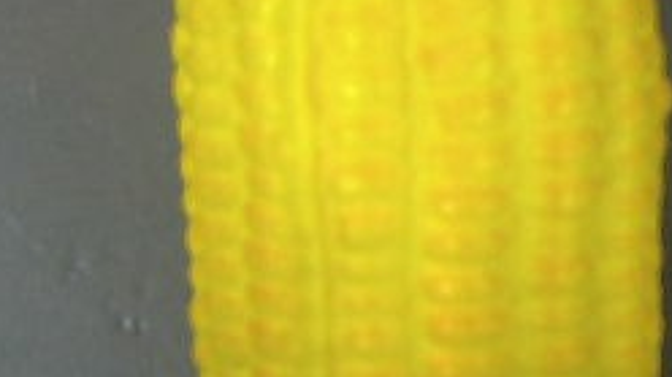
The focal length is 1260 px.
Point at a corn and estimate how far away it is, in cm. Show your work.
Position in the image: (424, 93)
Opposite edges: (193, 279), (659, 279)
Span in pixels = 659 - 193 = 466 px
True span ≈ 4.9 cm
Depth = focal length · true span / span in pixels = 1260 · 4.9 / 466 = 13.2 cm
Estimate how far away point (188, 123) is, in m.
0.134
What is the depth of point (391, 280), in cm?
12.4
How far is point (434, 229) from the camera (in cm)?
12.3
